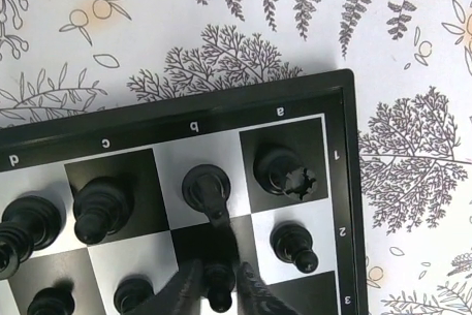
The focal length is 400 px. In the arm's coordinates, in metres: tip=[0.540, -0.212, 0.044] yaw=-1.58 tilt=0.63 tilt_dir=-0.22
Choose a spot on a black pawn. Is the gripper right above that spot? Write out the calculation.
Black pawn: at (219, 282)
Going straight down, the gripper lands at: (214, 263)
Error right in the picture ≈ 0.001 m
Error up in the picture ≈ -0.005 m
Picture right, in the arm's axes = (cos(yaw), sin(yaw)) = (cos(-1.58), sin(-1.58)) = (-0.009, -1.000)
Picture up, in the arm's axes = (-sin(yaw), cos(yaw)) = (1.000, -0.009)
Move = error right × picture right + error up × picture up = 0.001 × (-0.009, -1.000) + (-0.005) × (1.000, -0.009) = (-0.005, -0.001) m
Target = tip + move = (0.540, -0.212) + (-0.005, -0.001) = (0.535, -0.213) m
Length of the move = √((-0.005)² + (-0.001)²) = 0.005 m
Lined up (within 0.02 m)? 0.005 < 0.02, so yes
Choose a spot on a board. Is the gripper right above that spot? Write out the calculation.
Board: at (352, 172)
Going straight down, the gripper lands at: (214, 263)
Error right in the picture ≈ 0.055 m
Error up in the picture ≈ 0.035 m
Picture right, in the arm's axes = (cos(yaw), sin(yaw)) = (cos(-1.58), sin(-1.58)) = (-0.009, -1.000)
Picture up, in the arm's axes = (-sin(yaw), cos(yaw)) = (1.000, -0.009)
Move = error right × picture right + error up × picture up = 0.055 × (-0.009, -1.000) + 0.035 × (1.000, -0.009) = (0.035, -0.055) m
Target = tip + move = (0.540, -0.212) + (0.035, -0.055) = (0.575, -0.267) m
Length of the move = √(0.035² + (-0.055)²) = 0.065 m
Lined up (within 0.02 m)? 0.065 ≥ 0.02, so no
